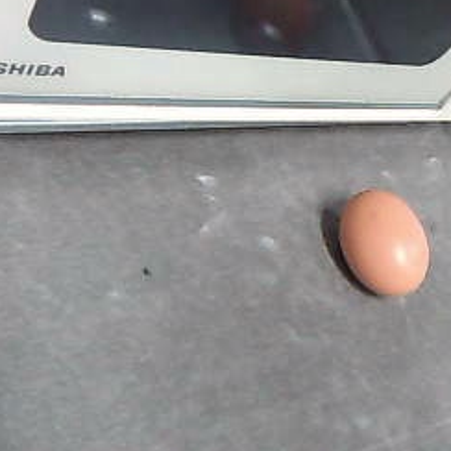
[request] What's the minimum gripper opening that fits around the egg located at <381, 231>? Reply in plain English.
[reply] Close to 4.5 centimetres.
